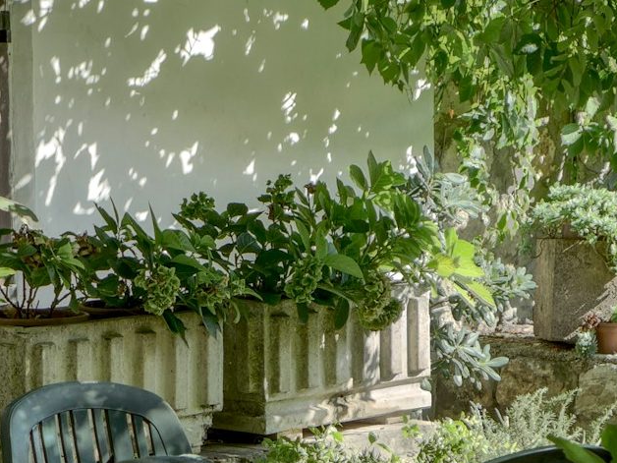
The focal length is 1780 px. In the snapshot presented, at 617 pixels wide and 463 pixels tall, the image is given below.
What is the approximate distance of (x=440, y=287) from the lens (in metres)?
8.51

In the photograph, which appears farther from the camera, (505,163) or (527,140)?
(505,163)

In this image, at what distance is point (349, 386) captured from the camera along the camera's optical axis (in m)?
6.80

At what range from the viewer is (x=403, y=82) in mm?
6944

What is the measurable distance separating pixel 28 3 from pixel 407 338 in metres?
2.03

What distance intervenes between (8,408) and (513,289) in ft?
17.5

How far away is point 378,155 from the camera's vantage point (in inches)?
334

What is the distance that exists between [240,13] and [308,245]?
175 cm

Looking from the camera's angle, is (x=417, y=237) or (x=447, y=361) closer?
(x=417, y=237)

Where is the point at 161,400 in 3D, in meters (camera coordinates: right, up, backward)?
(-0.38, -0.44, -4.60)

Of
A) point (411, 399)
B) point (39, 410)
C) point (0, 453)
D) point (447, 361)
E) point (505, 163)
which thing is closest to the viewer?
point (39, 410)

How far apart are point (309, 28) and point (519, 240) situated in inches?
92.0

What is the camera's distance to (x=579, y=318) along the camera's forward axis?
9412 mm

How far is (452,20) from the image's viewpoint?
6.18 meters

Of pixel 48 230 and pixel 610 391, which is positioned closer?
pixel 48 230

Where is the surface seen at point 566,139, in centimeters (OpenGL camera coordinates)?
(98, 35, -675)

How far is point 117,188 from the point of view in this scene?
293 inches

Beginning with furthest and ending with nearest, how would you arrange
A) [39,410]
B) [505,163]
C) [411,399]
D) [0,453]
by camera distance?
[505,163] → [411,399] → [0,453] → [39,410]

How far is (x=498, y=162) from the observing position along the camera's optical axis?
34.2 ft

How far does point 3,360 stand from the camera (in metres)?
5.80

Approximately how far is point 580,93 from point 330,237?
218 cm

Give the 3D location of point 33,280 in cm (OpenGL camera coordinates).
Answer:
(-90, -16, -589)

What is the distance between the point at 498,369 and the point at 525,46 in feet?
16.6
